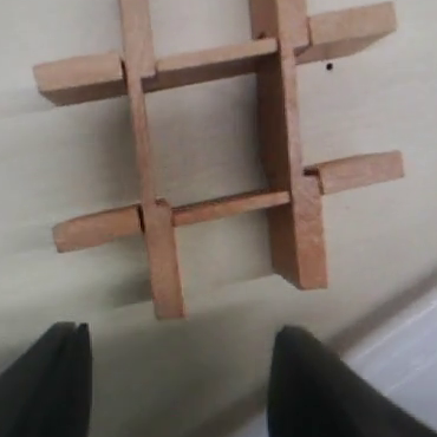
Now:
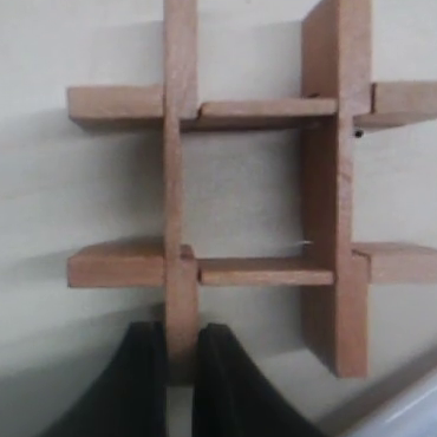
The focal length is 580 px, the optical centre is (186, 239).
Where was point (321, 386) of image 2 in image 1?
[293, 306]
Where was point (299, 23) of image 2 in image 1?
out of view
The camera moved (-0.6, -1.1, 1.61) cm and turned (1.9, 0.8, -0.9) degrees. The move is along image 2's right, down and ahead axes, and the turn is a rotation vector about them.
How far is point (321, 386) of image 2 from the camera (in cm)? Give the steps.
Same point in image 1: (293, 306)
Lens distortion: small
Without the rotation = (293, 306) rotated by (-1.9, -0.8, 0.9) degrees = (284, 327)
Disparity in y = 327 - 386 = -59 px
Pixels from centre = 327 - 239 = 88 px
Depth = (focal length × move down - pixels from centre × move ahead) / disparity = (580 × (-1.1) - 88 × 1.61) / (-59) = (-638 - 141.68) / (-59) = -779.68 / (-59) = 13.2 cm
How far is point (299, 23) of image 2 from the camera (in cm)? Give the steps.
Same point in image 1: out of view, so can't triangulate
Depth by eye ≈ 12.8 cm
